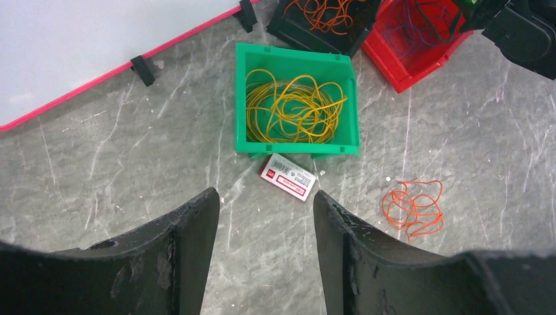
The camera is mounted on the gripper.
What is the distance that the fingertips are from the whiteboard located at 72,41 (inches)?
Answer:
approx. 11.1 inches
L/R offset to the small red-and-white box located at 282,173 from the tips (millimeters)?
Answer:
12 millimeters right
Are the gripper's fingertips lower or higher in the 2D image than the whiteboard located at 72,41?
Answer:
lower
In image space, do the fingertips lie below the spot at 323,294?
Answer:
no
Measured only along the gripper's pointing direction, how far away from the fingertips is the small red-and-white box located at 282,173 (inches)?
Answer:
approx. 5.5 inches
